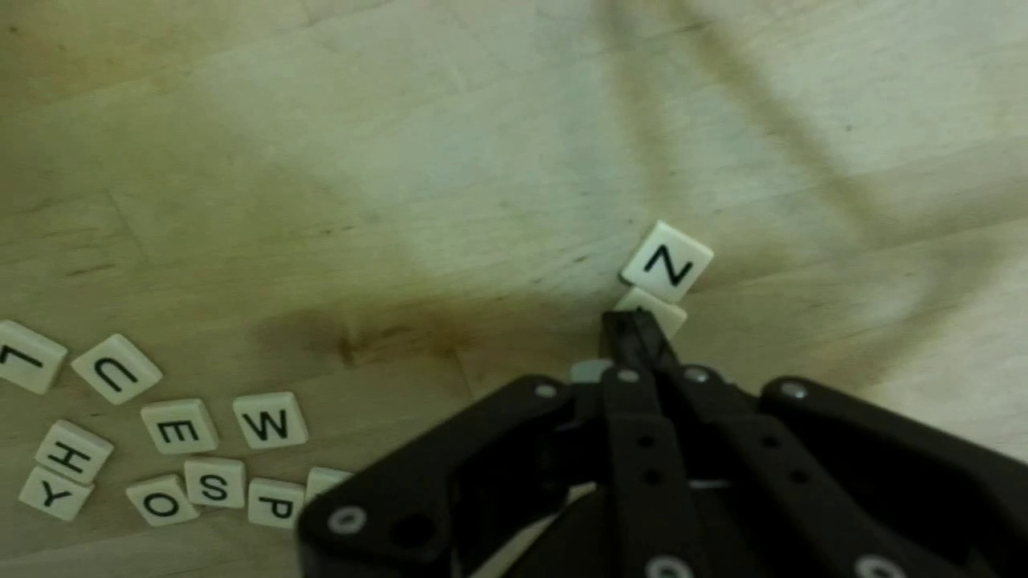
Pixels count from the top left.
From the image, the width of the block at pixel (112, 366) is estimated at 0.7 inches.
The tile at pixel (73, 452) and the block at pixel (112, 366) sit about 1.6 inches from each other.
